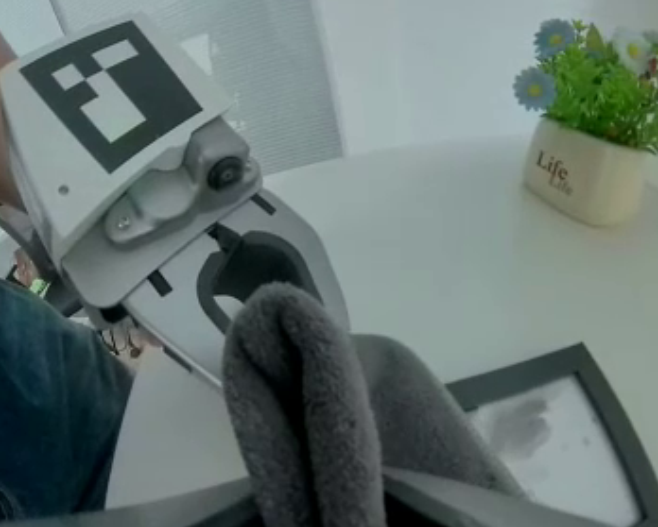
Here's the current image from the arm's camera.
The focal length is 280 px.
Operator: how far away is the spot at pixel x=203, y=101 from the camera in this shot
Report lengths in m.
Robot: 0.117 meters.
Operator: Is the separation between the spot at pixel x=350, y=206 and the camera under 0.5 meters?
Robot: Yep.
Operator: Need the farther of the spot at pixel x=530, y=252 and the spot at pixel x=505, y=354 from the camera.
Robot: The spot at pixel x=530, y=252.
